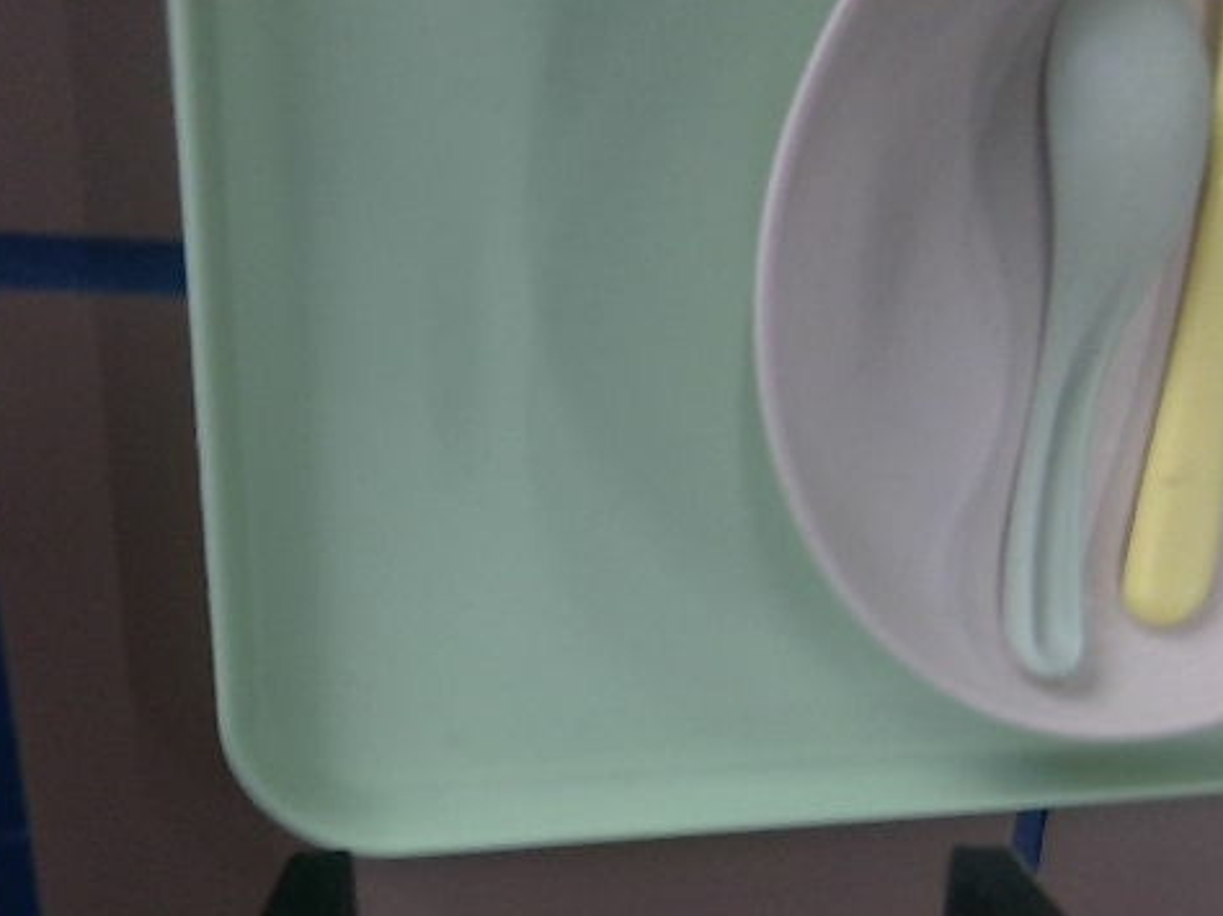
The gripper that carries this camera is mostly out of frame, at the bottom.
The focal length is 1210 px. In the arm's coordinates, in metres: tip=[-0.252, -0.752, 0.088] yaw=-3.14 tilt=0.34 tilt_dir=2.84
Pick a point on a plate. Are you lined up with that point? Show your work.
Plate: pixel (875, 383)
Spot straight below the gripper: (493, 688)
Gap right in the picture ≈ 0.073 m
Gap up in the picture ≈ 0.056 m
Picture right, in the arm's axes = (cos(yaw), sin(yaw)) = (cos(-3.14), sin(-3.14)) = (-1.000, -0.002)
Picture up, in the arm's axes = (-sin(yaw), cos(yaw)) = (0.002, -1.000)
Move = gap right × picture right + gap up × picture up = 0.073 × (-1.000, -0.002) + 0.056 × (0.002, -1.000) = (-0.073, -0.056) m
Target = tip + move = (-0.252, -0.752) + (-0.073, -0.056) = (-0.325, -0.808) m
Length of the move = √((-0.073)² + (-0.056)²) = 0.092 m
Lined up (within 0.02 m)? 0.092 ≥ 0.02, so no
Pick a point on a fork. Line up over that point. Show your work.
Fork: pixel (1213, 308)
Spot straight below the gripper: (493, 688)
Gap right in the picture ≈ 0.149 m
Gap up in the picture ≈ 0.067 m
Picture right, in the arm's axes = (cos(yaw), sin(yaw)) = (cos(-3.14), sin(-3.14)) = (-1.000, -0.002)
Picture up, in the arm's axes = (-sin(yaw), cos(yaw)) = (0.002, -1.000)
Move = gap right × picture right + gap up × picture up = 0.149 × (-1.000, -0.002) + 0.067 × (0.002, -1.000) = (-0.149, -0.067) m
Target = tip + move = (-0.252, -0.752) + (-0.149, -0.067) = (-0.401, -0.819) m
Length of the move = √((-0.149)² + (-0.067)²) = 0.163 m
Lined up already (within 0.02 m)? 0.163 ≥ 0.02, so no
